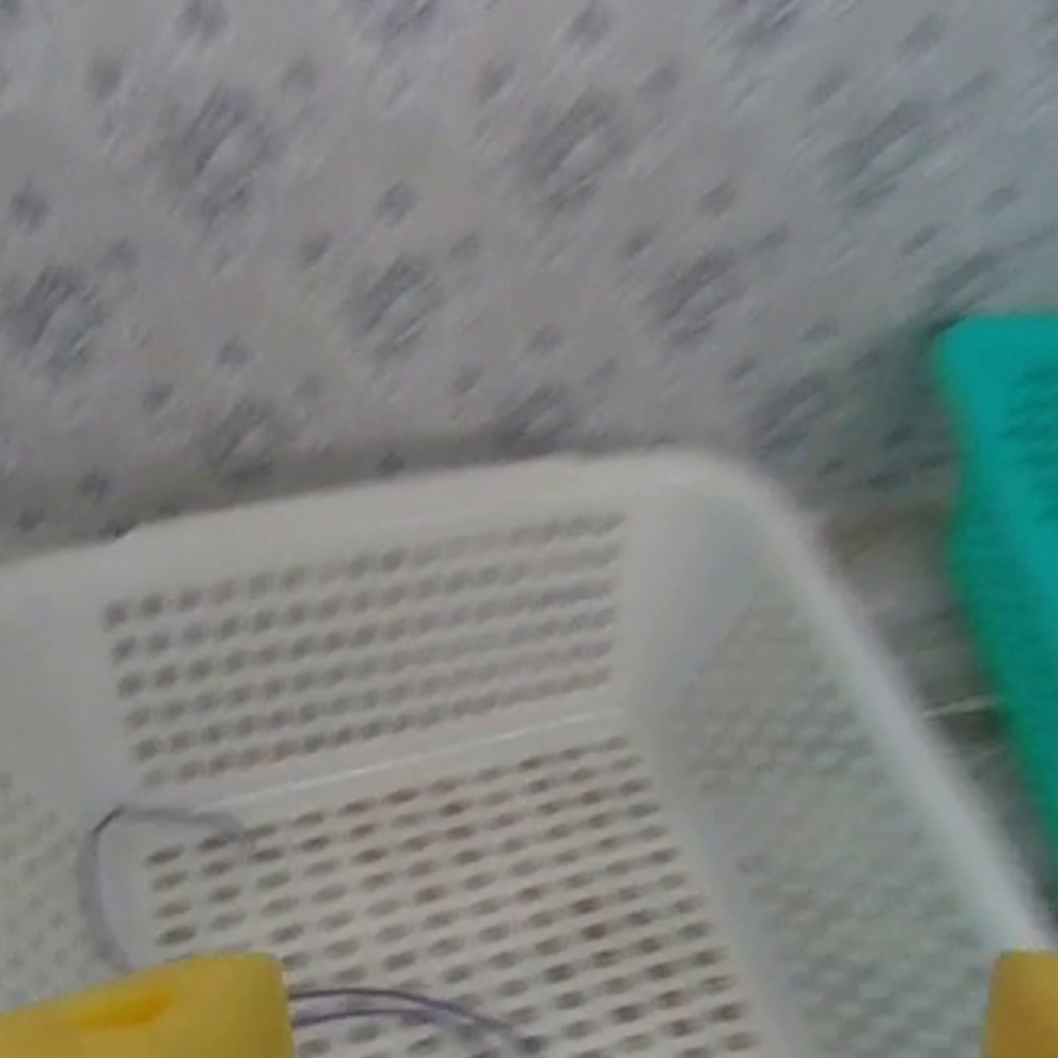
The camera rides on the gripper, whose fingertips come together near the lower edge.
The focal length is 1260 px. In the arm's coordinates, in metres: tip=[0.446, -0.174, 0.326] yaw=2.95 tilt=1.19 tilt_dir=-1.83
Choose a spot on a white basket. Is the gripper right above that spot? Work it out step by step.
White basket: at (562, 742)
Going straight down, the gripper lands: below the image
Error right in the image ≈ 0.020 m
Error up in the image ≈ 0.221 m
Image right, in the arm's axes = (cos(yaw), sin(yaw)) = (cos(2.95), sin(2.95)) = (-0.982, 0.190)
Image up, in the arm's axes = (-sin(yaw), cos(yaw)) = (-0.190, -0.982)
Move = error right × image right + error up × image up = 0.020 × (-0.982, 0.190) + 0.221 × (-0.190, -0.982) = (-0.062, -0.213) m
Target = tip + move = (0.446, -0.174) + (-0.062, -0.213) = (0.384, -0.387) m
Distance to move = √((-0.062)² + (-0.213)²) = 0.222 m
Lined up (within 0.02 m)? 0.222 ≥ 0.02, so no
